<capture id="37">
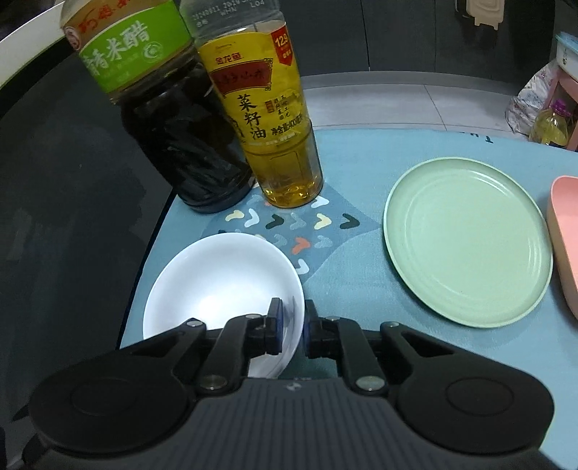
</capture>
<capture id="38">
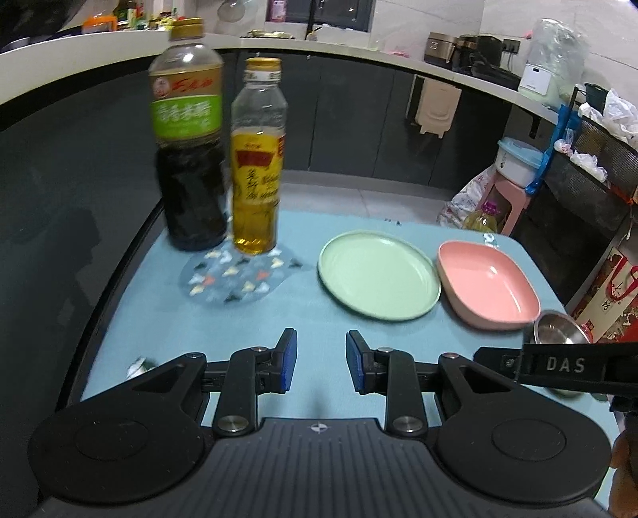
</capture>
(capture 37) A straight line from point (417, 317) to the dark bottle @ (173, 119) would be 20 centimeters long.
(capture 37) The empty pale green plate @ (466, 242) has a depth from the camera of 16 centimeters.
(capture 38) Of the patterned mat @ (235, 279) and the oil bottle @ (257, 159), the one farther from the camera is the patterned mat.
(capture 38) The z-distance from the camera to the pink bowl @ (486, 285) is 34 centimeters.
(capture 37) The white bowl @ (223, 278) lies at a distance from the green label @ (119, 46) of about 15 centimeters.
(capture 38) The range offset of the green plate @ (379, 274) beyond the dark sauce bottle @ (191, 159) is 7 centimeters.
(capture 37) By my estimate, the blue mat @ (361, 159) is 22 centimeters from the camera.
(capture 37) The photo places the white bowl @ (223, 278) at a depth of 16 centimeters.
